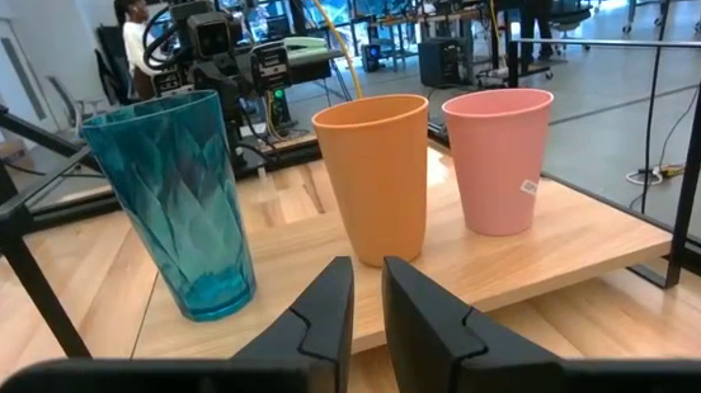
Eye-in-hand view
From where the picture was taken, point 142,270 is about 19 in away.
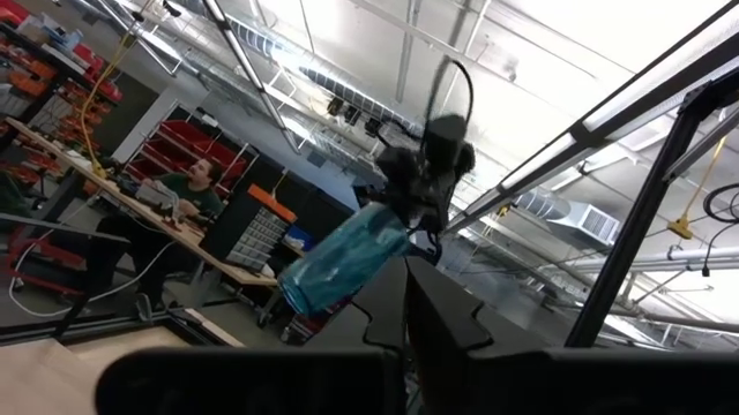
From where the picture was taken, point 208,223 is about 107 in away.
